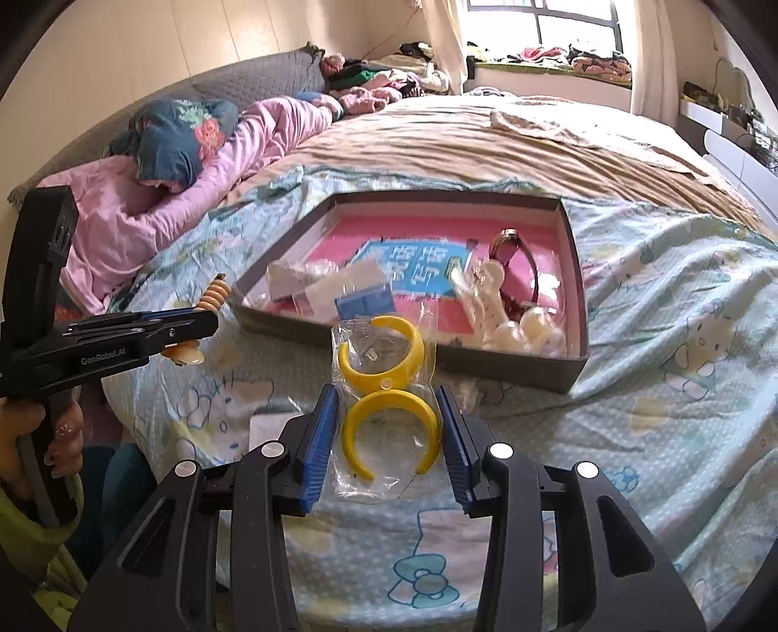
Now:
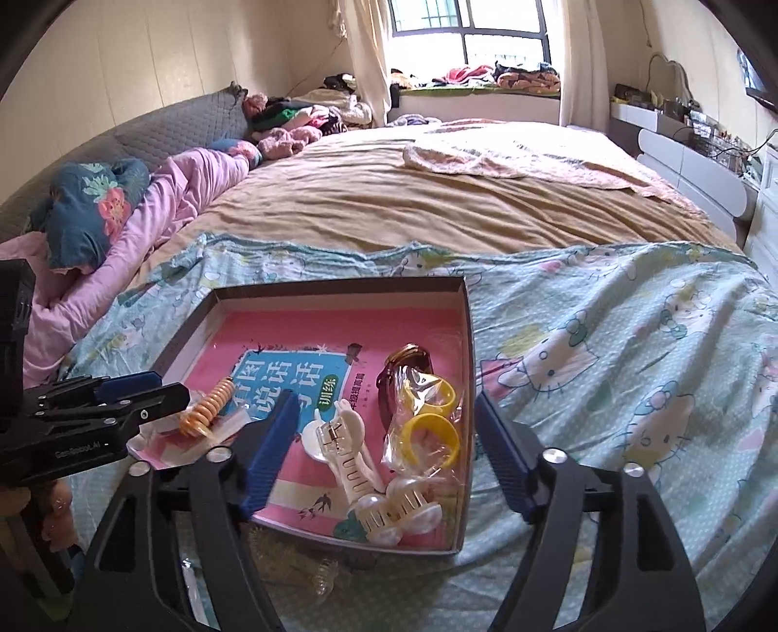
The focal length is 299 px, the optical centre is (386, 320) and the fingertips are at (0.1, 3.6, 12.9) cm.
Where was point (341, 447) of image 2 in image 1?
[484, 284]
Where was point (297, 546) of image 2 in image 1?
[443, 368]
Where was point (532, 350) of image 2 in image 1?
[614, 258]
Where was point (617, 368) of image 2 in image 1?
[677, 283]
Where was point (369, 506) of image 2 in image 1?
[508, 328]
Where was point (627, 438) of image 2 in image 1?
[687, 331]
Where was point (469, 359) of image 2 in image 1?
[571, 250]
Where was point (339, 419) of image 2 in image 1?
[480, 267]
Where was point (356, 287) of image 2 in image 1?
[469, 198]
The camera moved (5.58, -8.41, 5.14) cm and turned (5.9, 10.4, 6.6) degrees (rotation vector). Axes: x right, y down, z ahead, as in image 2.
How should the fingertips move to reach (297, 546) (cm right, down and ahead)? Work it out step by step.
Match in image 1: (443, 368)
Lens distortion: too large to triangulate
Depth by eye ≈ 13.1 cm
Right of the camera ≈ -5.1 cm
Down from the camera ≈ 13.2 cm
Offset = (right, down, depth) - fingertips = (-5.1, 13.2, 13.1) - (0.1, 3.6, 12.9) = (-5.2, 9.6, 0.2) cm
Between the fingers? no
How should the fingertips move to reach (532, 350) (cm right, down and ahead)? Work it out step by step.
Match in image 1: (614, 258)
Lens distortion: too large to triangulate
Depth by eye ≈ 22.1 cm
Right of the camera ≈ 11.9 cm
Down from the camera ≈ 2.5 cm
Offset = (right, down, depth) - fingertips = (11.9, 2.5, 22.1) - (0.1, 3.6, 12.9) = (11.8, -1.1, 9.2) cm
Between the fingers? no
